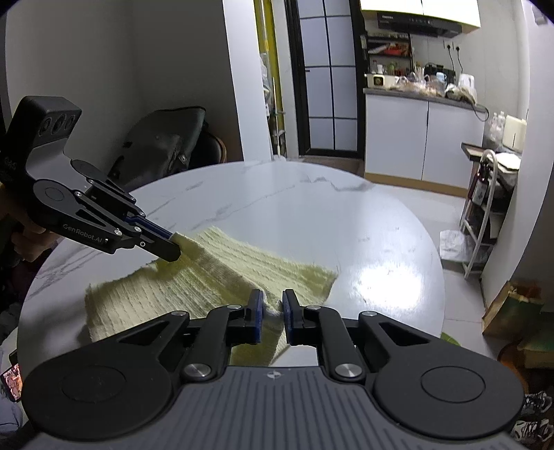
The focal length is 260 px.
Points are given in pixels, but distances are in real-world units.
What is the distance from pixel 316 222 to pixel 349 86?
212.8cm

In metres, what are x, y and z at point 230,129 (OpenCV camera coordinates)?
(-0.156, -0.363, 0.833)

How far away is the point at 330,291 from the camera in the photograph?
21.8 cm

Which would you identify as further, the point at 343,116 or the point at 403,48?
the point at 343,116

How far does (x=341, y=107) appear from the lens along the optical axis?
80.50 inches

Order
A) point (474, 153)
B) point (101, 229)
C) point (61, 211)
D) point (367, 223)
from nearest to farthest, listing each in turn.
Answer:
1. point (61, 211)
2. point (101, 229)
3. point (367, 223)
4. point (474, 153)

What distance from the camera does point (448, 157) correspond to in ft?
4.783

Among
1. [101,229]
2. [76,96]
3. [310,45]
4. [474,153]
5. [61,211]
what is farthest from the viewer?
[310,45]

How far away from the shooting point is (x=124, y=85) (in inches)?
29.36

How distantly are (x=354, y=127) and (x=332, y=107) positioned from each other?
0.264m

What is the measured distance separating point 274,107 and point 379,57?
1.029m

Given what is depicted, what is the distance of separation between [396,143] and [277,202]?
161.7cm

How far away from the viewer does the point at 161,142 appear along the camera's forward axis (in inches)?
28.34

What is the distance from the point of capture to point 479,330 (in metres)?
0.760

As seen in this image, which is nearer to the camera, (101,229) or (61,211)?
(61,211)

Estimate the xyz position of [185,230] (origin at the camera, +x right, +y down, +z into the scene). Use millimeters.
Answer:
(-116, -5, 319)

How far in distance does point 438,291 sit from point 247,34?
1.012m

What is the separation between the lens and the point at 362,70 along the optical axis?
1752 mm

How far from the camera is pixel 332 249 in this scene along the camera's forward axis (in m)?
0.269

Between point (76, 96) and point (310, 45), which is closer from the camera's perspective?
point (76, 96)

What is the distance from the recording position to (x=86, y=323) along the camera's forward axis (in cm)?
18.3

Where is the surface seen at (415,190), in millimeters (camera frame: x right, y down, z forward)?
(1042, -324, 1690)

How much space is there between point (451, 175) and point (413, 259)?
177.3 centimetres
